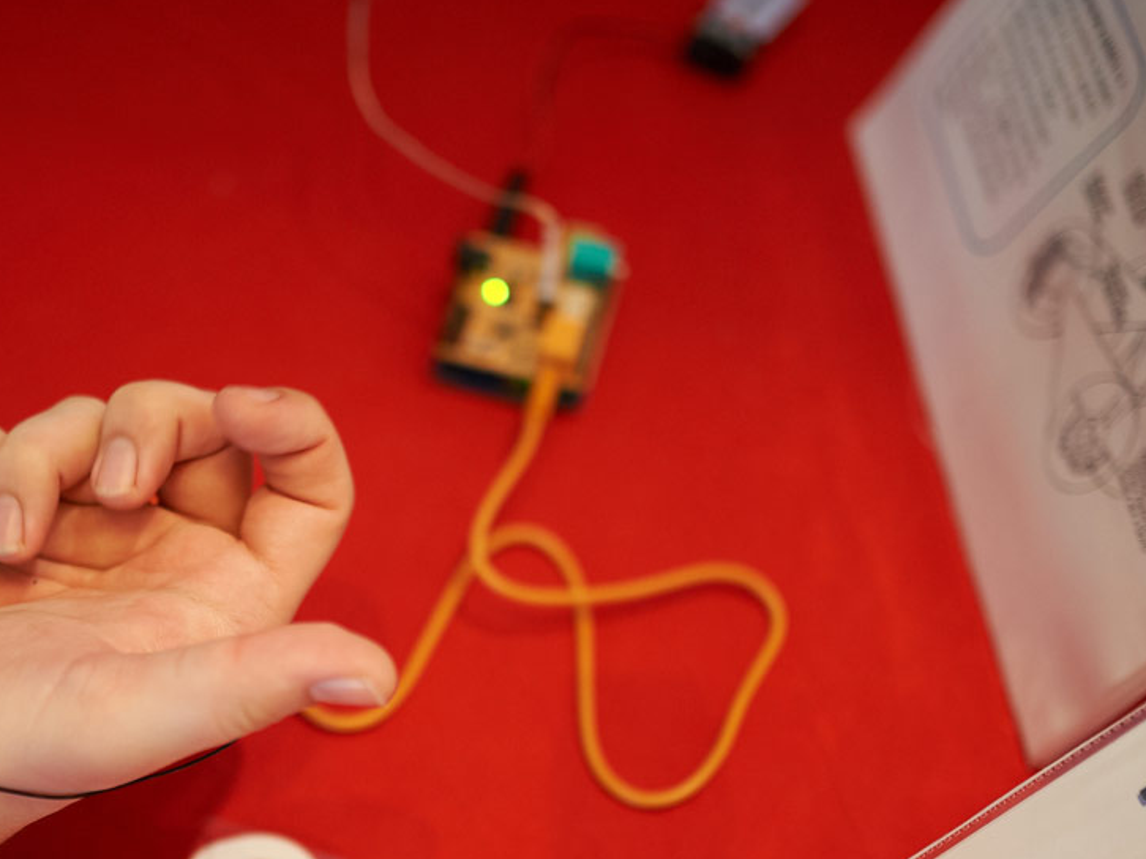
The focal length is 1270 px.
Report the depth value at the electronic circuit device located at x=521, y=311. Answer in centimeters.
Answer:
44.8 cm.
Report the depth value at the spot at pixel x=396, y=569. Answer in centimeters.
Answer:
40.5 cm.
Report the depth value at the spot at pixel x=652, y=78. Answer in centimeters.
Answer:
54.3 cm.
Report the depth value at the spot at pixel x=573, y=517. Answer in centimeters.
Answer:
42.5 cm.
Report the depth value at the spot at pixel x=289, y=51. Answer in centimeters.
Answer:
51.8 cm.
